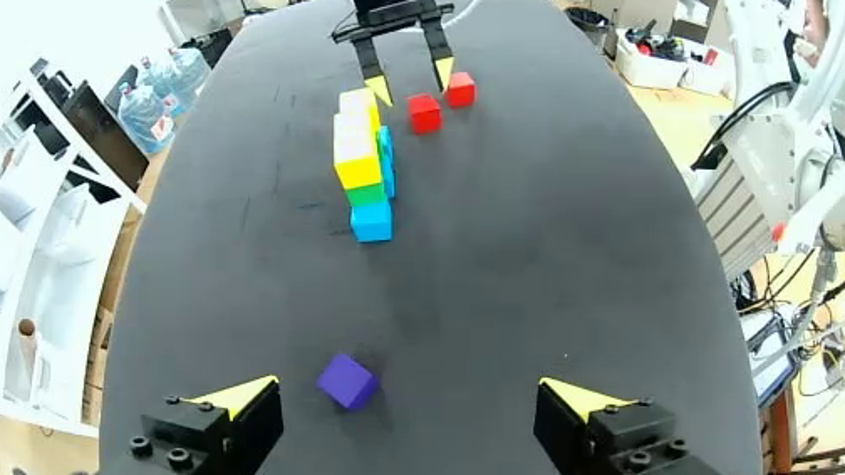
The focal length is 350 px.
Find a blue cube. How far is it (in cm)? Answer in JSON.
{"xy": [369, 220], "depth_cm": 29.7}
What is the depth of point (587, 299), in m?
0.267
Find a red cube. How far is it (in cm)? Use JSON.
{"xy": [426, 116], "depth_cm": 36.0}
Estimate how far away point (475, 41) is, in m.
0.470
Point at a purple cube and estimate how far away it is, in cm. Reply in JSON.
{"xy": [347, 381], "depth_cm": 23.5}
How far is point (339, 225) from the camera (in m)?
0.333
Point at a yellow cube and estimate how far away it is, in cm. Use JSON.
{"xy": [354, 141], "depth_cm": 26.0}
